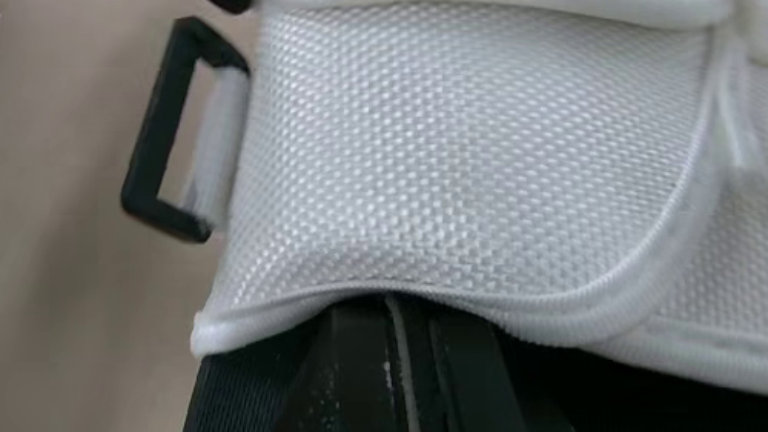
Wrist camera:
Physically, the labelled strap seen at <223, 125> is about 0.9 inches in length.
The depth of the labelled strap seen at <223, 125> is 3.5 inches.
